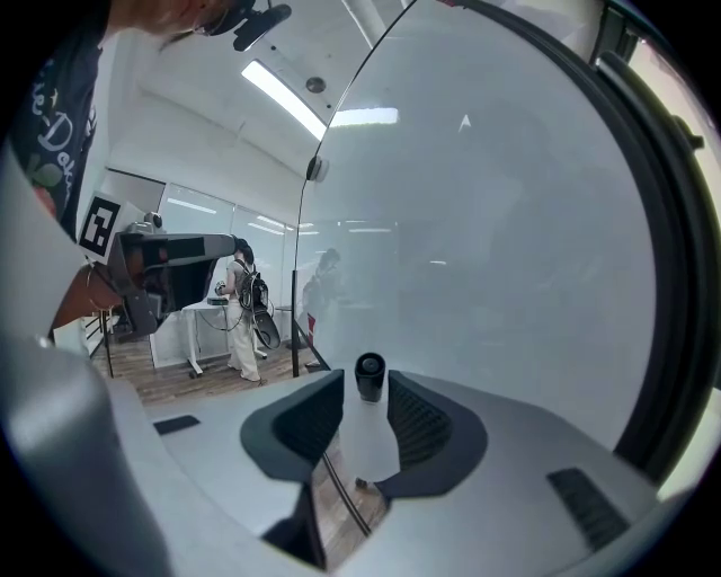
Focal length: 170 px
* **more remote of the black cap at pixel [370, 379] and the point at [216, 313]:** The point at [216, 313]
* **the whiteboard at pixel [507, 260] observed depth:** 3.4 inches
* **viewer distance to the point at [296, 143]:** 90.8 inches
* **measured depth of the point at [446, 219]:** 5.0 inches
